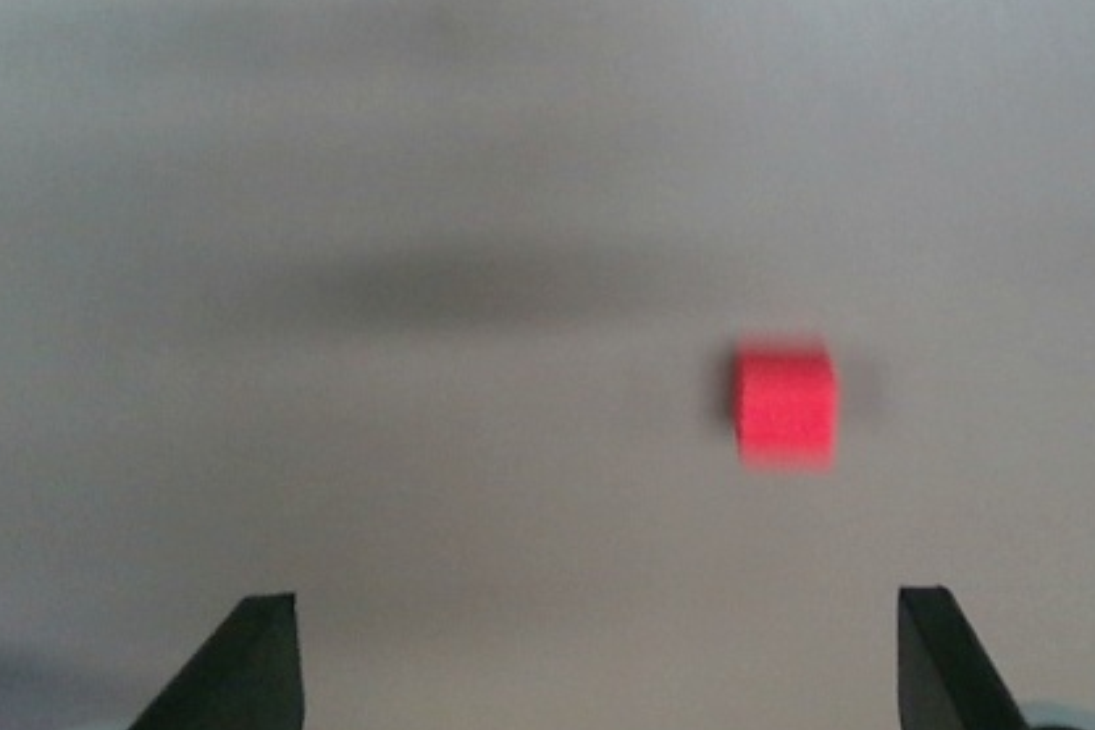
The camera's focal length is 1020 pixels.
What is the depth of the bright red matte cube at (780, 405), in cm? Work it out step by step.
Actual size ≈ 3.7 cm
Edges: (736, 405), (836, 405)
Apparent size = 836 − 736 = 100 px
Depth = focal length × actual size ÷ apparent size = 1020 × 3.7 ÷ 100 = 37.7 cm
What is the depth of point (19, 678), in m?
0.45
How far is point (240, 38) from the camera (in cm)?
37.1
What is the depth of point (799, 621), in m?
0.44
